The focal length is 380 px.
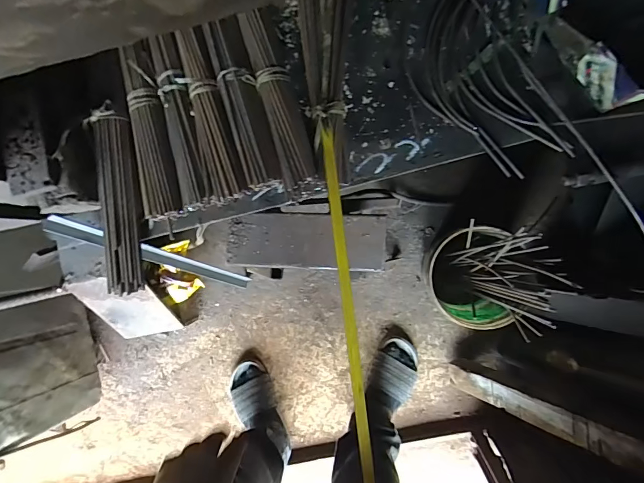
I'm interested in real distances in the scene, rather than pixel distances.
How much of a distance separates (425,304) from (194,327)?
1.915ft

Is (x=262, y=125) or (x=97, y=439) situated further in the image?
(x=97, y=439)

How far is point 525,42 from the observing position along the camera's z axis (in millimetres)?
524

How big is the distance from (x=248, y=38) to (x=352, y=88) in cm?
16.2

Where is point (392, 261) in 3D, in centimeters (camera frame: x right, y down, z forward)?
(16.8, 4.8, 92.1)

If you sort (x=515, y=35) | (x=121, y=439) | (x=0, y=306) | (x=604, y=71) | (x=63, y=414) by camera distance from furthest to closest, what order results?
(x=121, y=439), (x=63, y=414), (x=0, y=306), (x=515, y=35), (x=604, y=71)

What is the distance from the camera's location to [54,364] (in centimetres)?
85.1

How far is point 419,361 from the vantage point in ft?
3.004

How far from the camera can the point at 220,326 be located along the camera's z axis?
38.80 inches

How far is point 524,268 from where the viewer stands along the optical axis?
28.38 inches

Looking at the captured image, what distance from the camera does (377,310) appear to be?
93.4 cm

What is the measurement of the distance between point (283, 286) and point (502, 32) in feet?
2.233

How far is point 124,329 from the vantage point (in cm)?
88.5

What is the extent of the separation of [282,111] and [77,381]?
80.4 cm

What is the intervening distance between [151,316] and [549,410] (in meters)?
0.818

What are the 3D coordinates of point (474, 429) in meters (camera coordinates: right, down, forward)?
(0.345, 0.425, 0.868)

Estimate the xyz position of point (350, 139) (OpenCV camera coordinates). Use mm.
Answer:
(40, -146, 550)

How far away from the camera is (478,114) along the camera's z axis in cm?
53.2

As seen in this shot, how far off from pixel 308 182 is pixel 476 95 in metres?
0.262

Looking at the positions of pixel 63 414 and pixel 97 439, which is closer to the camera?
pixel 63 414

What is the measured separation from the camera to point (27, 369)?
0.798 metres

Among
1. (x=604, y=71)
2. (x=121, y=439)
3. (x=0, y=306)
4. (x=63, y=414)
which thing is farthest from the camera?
(x=121, y=439)
